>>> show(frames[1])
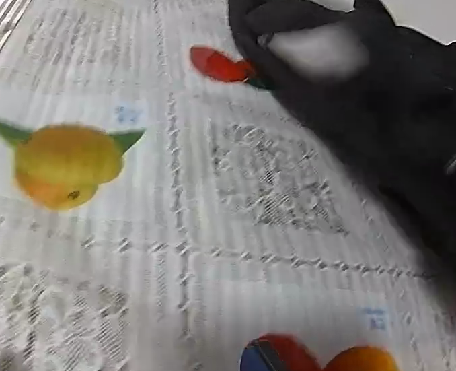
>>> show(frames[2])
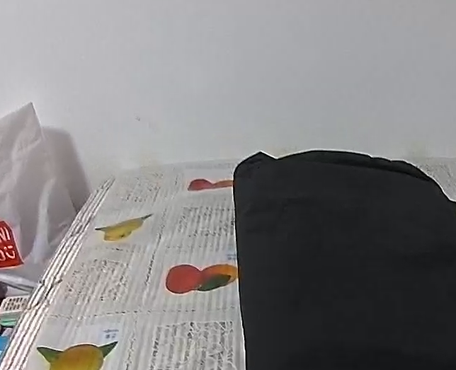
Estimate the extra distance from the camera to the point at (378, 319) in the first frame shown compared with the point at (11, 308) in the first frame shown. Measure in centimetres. 5.7 centimetres behind.
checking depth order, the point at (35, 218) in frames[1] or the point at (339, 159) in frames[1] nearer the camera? That would be the point at (35, 218) in frames[1].
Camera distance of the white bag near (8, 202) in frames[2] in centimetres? Roughly 73.8 centimetres from the viewpoint.
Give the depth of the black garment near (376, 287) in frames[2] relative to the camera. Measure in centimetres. Depth: 35.0 centimetres.
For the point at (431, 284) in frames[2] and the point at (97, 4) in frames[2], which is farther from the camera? The point at (97, 4) in frames[2] is more distant.
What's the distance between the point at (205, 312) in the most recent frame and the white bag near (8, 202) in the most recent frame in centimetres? Somewhere around 49.9 centimetres.
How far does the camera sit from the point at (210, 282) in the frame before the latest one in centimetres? The point at (210, 282) in the frame before the latest one sits about 17.6 centimetres away.
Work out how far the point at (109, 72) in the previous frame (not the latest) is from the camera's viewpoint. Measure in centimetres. Estimated at 26.8 centimetres.
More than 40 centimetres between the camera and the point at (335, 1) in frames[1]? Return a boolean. True
